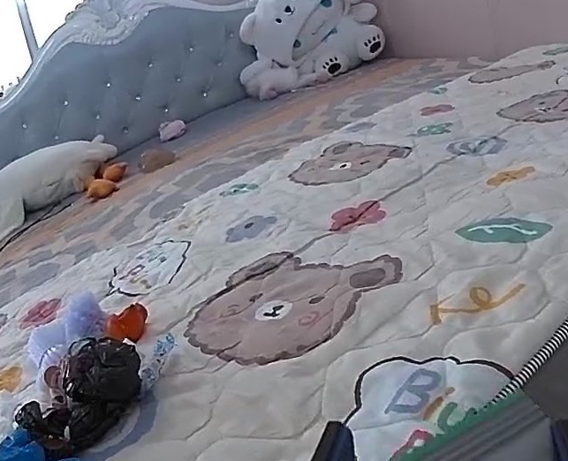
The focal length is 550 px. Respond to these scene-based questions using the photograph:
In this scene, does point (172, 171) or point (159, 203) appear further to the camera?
point (172, 171)

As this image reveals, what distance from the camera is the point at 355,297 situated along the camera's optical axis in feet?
1.703

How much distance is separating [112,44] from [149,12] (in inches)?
8.59

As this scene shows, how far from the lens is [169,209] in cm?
121.0

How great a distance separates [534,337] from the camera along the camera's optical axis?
383 mm

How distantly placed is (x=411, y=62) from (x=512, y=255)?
178.7 centimetres

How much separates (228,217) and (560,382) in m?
0.640

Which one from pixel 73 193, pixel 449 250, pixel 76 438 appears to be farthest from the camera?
pixel 73 193

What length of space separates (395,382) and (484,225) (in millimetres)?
249

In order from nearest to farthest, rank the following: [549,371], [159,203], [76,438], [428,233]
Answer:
[549,371] → [76,438] → [428,233] → [159,203]

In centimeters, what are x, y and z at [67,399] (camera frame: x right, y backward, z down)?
(-23.0, -50.6, 15.8)

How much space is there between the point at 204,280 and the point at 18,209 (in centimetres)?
146.8

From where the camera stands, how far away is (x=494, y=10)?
175.0 centimetres

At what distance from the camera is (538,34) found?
1.626 meters

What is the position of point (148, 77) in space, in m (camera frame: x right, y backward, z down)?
(-0.635, -2.330, -0.678)

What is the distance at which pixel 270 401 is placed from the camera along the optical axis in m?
0.427

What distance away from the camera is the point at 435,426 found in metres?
0.340

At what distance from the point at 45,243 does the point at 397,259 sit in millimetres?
1162

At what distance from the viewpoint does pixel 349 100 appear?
5.678 ft

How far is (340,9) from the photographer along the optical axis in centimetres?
227.0

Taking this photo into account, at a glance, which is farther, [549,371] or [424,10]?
[424,10]

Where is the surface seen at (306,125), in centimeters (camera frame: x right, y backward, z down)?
(5.6, -158.8, -30.6)

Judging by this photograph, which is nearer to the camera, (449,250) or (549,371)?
(549,371)
